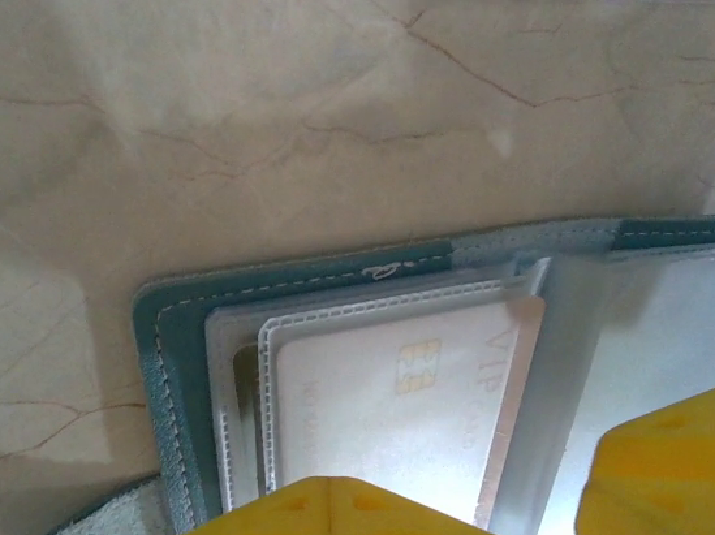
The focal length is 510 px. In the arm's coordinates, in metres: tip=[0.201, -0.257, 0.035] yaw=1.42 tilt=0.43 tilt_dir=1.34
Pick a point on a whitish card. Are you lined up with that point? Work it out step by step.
Whitish card: pixel (373, 402)
Where the gripper would land: (313, 476)
Gap right in the picture ≈ 0.013 m
Gap up in the picture ≈ 0.014 m
Picture right, in the arm's axes = (cos(yaw), sin(yaw)) = (cos(1.42), sin(1.42)) = (0.150, 0.989)
Picture up, in the arm's axes = (-sin(yaw), cos(yaw)) = (-0.989, 0.150)
Move = gap right × picture right + gap up × picture up = 0.013 × (0.150, 0.989) + 0.014 × (-0.989, 0.150) = (-0.012, 0.015) m
Target = tip + move = (0.201, -0.257) + (-0.012, 0.015) = (0.189, -0.242) m
Length of the move = √((-0.012)² + 0.015²) = 0.019 m
Lined up (within 0.02 m)? 0.019 < 0.02, so yes
